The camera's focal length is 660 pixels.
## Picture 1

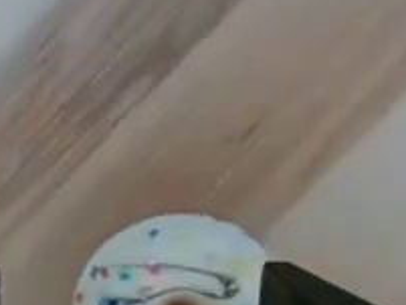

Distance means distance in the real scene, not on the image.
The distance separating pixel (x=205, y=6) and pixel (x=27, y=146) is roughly 51 mm.
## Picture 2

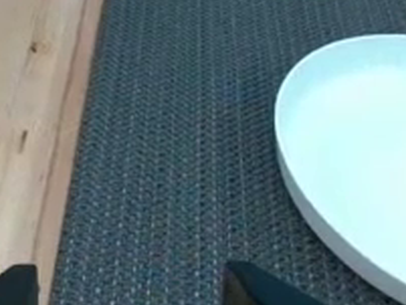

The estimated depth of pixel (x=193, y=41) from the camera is 408 mm.
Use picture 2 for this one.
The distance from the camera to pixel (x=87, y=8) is 413 mm.
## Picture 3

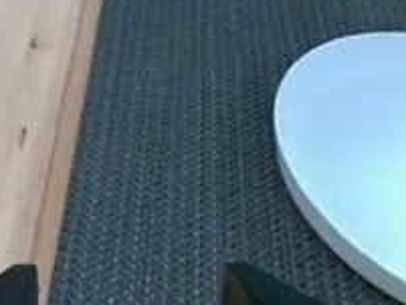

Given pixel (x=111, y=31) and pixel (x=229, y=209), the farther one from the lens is pixel (x=111, y=31).
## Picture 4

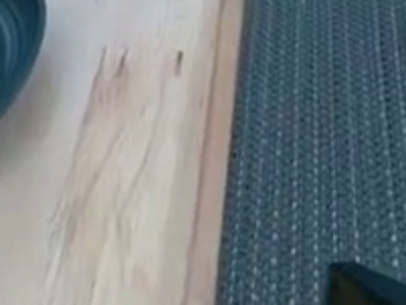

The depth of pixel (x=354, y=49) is 320 mm.
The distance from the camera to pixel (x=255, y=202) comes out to 258 mm.
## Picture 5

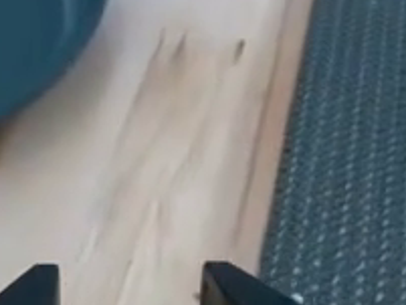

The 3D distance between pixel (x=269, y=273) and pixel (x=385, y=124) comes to 89 mm.
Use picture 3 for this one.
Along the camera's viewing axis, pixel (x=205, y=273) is 285 mm out.
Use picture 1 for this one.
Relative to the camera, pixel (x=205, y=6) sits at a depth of 151 mm.
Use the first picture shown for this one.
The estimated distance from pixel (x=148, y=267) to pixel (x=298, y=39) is 61 mm.
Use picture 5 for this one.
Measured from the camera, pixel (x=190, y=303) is 221 mm away.
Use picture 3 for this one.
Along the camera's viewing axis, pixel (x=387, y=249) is 313 mm out.
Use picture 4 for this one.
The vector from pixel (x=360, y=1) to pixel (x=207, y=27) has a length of 77 mm.
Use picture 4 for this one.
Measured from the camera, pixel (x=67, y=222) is 248 mm away.
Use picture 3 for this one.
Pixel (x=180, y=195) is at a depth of 315 mm.
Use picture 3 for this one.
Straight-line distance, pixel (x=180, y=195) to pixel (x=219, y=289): 53 mm.
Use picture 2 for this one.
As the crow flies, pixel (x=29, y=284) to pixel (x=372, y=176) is 276 mm.
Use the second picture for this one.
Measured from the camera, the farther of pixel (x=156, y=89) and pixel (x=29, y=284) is pixel (x=156, y=89).
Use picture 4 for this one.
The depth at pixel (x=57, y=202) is 254 mm.
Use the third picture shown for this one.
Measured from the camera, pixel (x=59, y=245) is 279 mm away.
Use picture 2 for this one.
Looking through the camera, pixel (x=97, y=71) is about 370 mm away.
